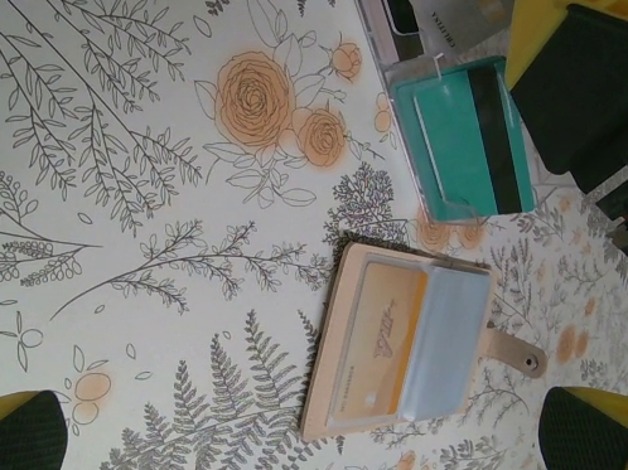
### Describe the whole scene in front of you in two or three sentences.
A pale surface printed with leafy sprigs and orange flowers fills most of the view. On it lies an open tan card holder with an orange-yellow card in a clear sleeve, and above that is a clear plastic holder with a teal card that has a black stripe. Yellow and black gripper parts show at the edges.

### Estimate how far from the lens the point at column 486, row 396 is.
0.382 m.

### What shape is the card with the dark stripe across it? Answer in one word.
Rectangular

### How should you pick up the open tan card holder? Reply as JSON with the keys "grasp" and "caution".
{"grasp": "pinch the tan outer cover by its edge", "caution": "avoid pulling on the clear sleeves or letting the card slide out"}

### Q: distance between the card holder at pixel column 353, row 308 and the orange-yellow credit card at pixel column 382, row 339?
0.032 m.

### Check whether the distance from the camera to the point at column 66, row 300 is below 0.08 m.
No.

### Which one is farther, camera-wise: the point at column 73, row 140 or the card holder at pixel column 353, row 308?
The card holder at pixel column 353, row 308.

